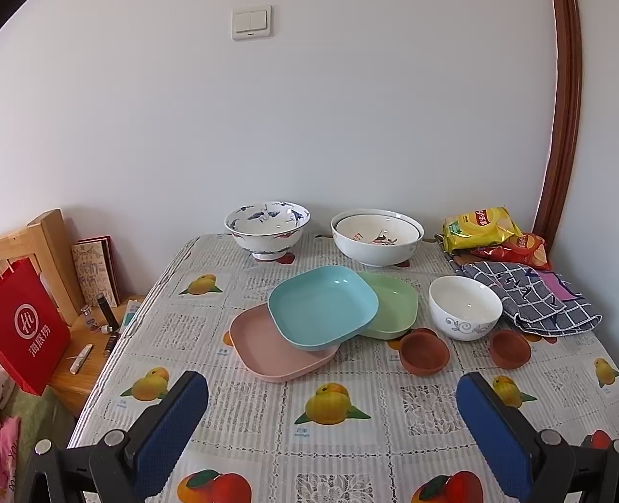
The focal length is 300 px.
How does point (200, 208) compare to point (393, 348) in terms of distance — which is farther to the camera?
point (200, 208)

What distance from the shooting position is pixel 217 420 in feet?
0.982

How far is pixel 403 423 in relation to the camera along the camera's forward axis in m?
0.289

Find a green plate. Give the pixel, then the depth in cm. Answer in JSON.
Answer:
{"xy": [394, 307], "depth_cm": 47.1}

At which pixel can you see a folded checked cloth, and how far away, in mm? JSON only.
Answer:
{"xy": [536, 304], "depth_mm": 425}

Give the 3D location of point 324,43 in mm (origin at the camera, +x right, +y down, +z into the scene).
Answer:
(23, -470, 548)

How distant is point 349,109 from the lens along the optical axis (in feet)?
2.023

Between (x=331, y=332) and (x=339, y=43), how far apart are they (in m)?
0.601

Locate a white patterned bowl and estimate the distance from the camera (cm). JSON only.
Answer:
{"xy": [465, 307], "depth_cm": 44.2}

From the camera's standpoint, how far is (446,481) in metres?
0.215

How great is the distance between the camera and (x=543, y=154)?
2.004 feet

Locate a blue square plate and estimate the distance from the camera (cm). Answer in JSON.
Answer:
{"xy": [322, 307], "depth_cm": 43.1}

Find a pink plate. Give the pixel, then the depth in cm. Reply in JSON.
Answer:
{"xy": [275, 350], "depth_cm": 39.3}

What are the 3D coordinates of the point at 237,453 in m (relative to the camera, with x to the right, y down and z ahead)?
(-0.083, 0.215, 0.261)

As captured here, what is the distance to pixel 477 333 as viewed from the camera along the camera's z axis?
0.360 metres

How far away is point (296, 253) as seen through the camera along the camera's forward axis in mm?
648

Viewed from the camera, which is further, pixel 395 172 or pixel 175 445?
pixel 395 172

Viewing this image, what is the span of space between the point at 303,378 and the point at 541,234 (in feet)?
2.591

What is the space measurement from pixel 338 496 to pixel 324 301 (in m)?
0.275

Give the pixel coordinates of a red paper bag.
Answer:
[21, 328]

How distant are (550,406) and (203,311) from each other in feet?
1.861

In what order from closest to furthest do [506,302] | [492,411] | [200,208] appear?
[492,411] → [506,302] → [200,208]

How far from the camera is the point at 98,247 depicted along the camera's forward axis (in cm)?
71.5
